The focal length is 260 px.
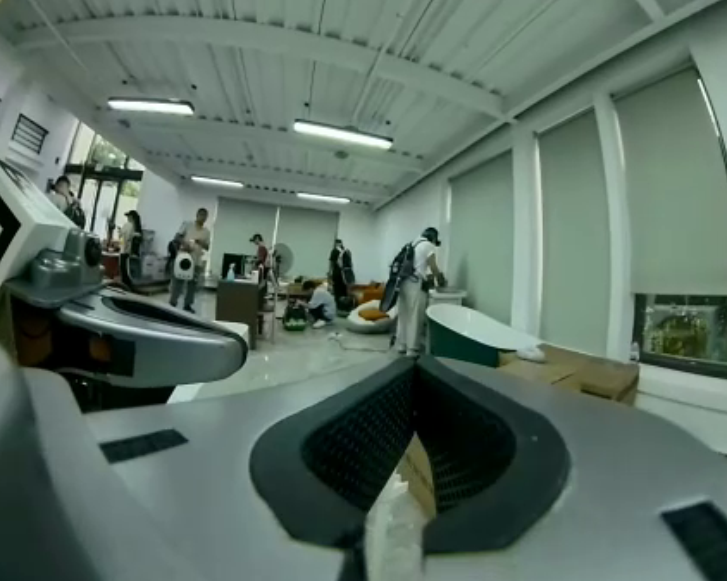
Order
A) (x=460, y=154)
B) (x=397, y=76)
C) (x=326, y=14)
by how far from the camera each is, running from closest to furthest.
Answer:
(x=326, y=14) < (x=397, y=76) < (x=460, y=154)

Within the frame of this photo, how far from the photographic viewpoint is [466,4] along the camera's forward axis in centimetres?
99.1

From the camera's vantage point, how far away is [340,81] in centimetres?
208.9

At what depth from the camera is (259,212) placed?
515.5 centimetres

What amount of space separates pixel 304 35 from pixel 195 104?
2072mm

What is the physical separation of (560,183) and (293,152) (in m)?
3.93

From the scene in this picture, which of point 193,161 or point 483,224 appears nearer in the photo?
point 483,224

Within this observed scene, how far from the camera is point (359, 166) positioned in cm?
427.6

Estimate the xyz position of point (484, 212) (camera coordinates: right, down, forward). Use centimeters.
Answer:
(144.3, -89.7, 277.3)

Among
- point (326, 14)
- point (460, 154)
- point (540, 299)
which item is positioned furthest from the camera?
point (460, 154)

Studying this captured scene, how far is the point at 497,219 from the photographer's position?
2.57 m

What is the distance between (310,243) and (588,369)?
4988 millimetres

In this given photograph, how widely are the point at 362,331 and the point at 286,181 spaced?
3.20 metres

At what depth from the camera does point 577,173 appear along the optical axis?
1.52 meters

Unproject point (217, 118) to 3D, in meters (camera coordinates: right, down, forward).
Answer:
(-2.153, -2.247, 2.990)

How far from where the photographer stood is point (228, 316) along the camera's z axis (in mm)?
2874

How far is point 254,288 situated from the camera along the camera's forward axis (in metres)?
2.91

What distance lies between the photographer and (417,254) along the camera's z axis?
2.87m

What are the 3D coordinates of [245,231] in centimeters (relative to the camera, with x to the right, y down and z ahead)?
(-245.0, -111.4, 518.3)

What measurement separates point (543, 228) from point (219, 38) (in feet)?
10.61

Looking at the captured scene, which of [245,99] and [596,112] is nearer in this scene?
[596,112]

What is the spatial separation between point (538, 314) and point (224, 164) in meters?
5.65
